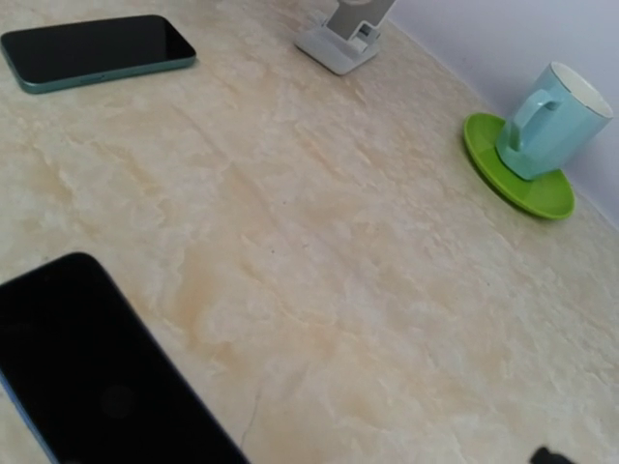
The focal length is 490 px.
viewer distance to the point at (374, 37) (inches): 18.9
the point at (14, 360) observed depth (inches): 7.8
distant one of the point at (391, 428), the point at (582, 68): point at (582, 68)
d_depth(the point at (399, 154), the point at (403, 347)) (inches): 5.3
